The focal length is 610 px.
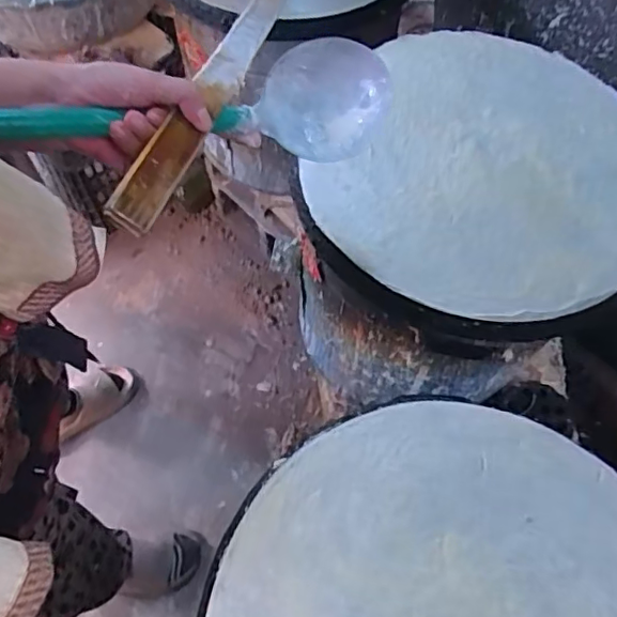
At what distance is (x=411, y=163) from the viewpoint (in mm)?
641

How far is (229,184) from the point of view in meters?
1.456

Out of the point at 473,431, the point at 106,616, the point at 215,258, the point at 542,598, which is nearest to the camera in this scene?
the point at 542,598

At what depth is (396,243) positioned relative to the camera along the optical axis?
1.984ft

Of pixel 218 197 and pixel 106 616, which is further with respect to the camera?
pixel 218 197

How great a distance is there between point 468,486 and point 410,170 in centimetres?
31.8

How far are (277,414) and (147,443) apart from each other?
30.7 cm

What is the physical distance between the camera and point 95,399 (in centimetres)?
140.3

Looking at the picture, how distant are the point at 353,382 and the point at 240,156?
1.589 feet

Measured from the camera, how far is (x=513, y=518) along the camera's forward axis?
498 millimetres

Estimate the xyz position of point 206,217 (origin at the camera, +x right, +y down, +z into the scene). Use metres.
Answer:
(-0.282, -0.253, 1.660)

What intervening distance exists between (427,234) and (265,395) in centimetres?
91.0

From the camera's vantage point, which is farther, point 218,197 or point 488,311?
point 218,197

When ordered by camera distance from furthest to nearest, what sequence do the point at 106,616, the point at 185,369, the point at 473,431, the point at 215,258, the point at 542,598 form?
the point at 215,258 > the point at 185,369 > the point at 106,616 > the point at 473,431 > the point at 542,598

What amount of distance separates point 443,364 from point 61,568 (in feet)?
1.578

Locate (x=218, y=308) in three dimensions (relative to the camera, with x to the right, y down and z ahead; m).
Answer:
(-0.232, -0.002, 1.561)

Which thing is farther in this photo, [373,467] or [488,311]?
[488,311]

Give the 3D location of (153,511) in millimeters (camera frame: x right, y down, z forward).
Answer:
(-334, 434, 1328)

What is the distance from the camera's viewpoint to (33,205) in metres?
0.283

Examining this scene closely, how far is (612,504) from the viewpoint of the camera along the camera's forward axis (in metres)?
0.507

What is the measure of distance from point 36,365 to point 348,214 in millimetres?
326

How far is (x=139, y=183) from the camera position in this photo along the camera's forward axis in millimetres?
380

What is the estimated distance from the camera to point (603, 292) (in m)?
0.581
